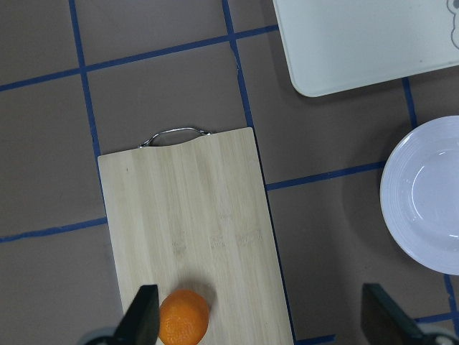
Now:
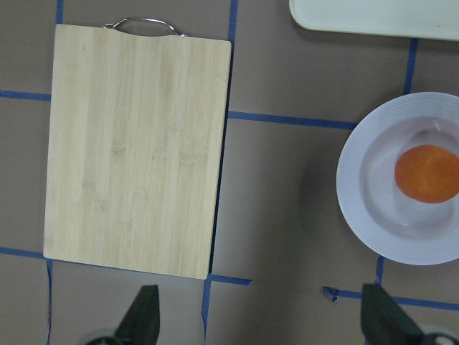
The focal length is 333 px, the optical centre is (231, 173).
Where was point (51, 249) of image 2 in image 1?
out of view
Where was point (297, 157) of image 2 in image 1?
[340, 206]
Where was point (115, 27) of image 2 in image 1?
[148, 144]
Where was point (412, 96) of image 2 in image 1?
[423, 127]
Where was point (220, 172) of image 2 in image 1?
[275, 241]
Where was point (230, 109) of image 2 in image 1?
[267, 183]
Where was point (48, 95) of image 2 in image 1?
[103, 218]
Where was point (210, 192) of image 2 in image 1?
[273, 263]
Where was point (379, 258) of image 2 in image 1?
[445, 276]
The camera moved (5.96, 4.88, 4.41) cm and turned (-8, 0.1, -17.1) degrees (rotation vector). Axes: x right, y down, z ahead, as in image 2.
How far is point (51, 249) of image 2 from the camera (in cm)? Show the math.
Match in image 1: out of view, so can't triangulate
Depth ≈ 48.6 cm
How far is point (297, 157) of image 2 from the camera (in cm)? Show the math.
Match in image 1: (340, 206)
Lens distortion: small
With the camera's turn undone = (340, 206) rotated by (8, -0.1, 17.1) degrees = (331, 190)
Parallax in x = 331 - 297 = 34 px
Pixels from centre = 331 - 231 = 100 px
Depth = (focal length × move right - pixels from centre × move ahead) / parallax = (333 × 5.96 - 100 × 4.41) / 34 = (1984.68 - 441) / 34 = 1543.68 / 34 = 45.4 cm
